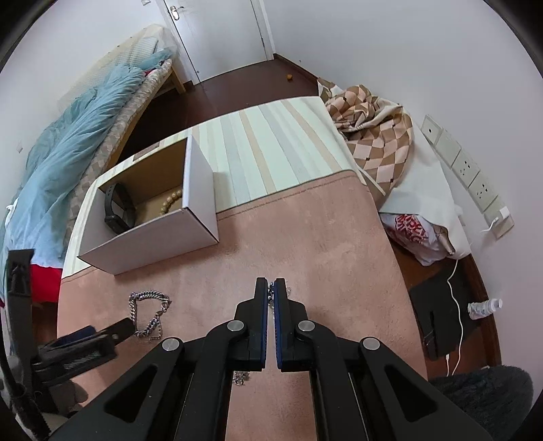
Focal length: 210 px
Depth check: which is nearer the camera, the white box at column 153, row 237 or the black watch at column 117, row 207? Reply in plain English.

That would be the white box.

How far back from the surface at column 340, row 195 is the surface at column 262, row 131 along the optical axis? Reply in plain English.

Around 88 millimetres deeper.

From this vantage point, how far off is the surface at column 150, row 335? Reply in plain English.

Roughly 189 millimetres from the viewpoint.

What's the depth of the surface at column 237, row 279 in this frame? Reply in plain English.

It's about 204 millimetres away.

